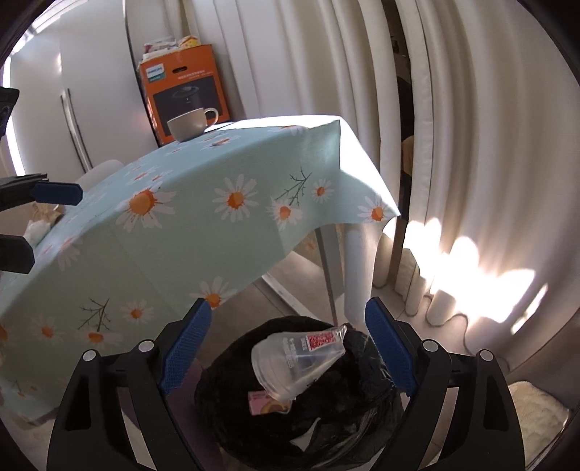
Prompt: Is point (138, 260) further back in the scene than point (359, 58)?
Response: No

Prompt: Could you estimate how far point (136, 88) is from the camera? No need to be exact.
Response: 926 millimeters

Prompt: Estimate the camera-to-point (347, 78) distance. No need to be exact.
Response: 495 millimeters

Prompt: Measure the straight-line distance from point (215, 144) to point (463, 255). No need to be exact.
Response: 677 millimeters

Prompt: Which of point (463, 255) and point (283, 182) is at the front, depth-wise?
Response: Point (283, 182)

